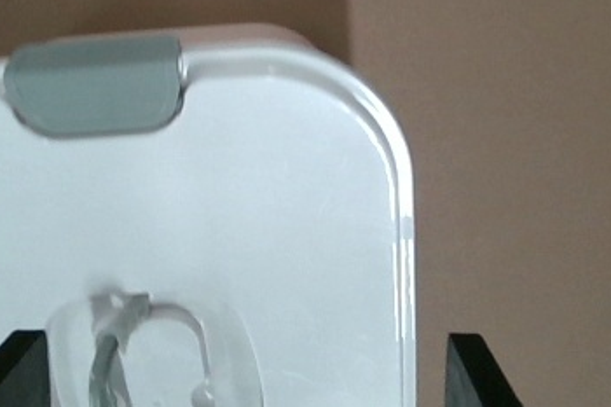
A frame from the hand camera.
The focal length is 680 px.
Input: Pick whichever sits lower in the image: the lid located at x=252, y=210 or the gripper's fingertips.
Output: The gripper's fingertips
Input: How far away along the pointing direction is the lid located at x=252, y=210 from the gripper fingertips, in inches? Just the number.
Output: 4.2
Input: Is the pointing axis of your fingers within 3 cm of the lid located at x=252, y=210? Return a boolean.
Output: True
